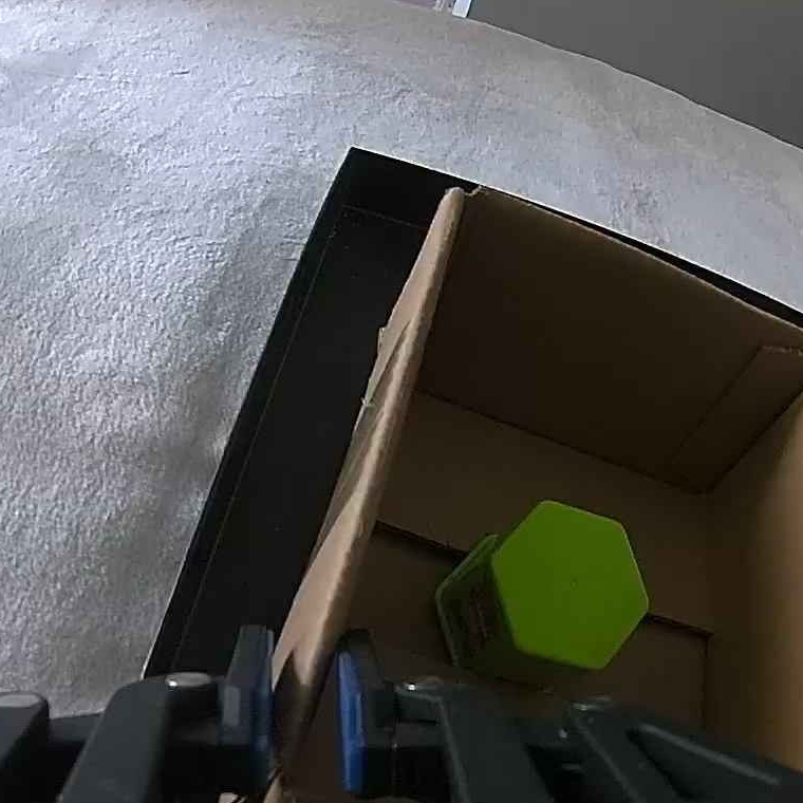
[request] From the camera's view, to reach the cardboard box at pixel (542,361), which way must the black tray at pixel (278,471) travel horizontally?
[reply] Right
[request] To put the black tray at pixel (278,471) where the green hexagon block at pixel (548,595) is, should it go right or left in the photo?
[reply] Right
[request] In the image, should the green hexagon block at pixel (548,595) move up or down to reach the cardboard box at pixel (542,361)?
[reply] Up
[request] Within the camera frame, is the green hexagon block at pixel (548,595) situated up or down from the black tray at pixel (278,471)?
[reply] Down
